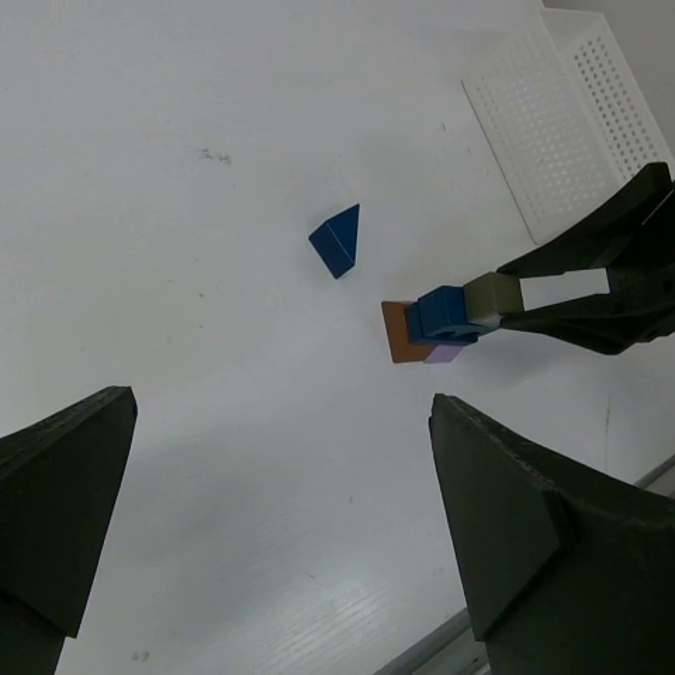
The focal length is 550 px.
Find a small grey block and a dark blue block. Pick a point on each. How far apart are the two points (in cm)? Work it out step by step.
Small grey block: pixel (492, 296), depth ≈ 37.8 cm
Dark blue block: pixel (333, 239), depth ≈ 41.8 cm
Offset across the image ≈ 11.6 cm
Depth offset = 41.8 - 37.8 = 4.0 cm
Distance = √(offset across the image² + depth offset²) = √(11.6² + 4.0²) = 12.3 cm
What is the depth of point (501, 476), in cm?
9.8
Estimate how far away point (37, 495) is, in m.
0.097
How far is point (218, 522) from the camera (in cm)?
34.7
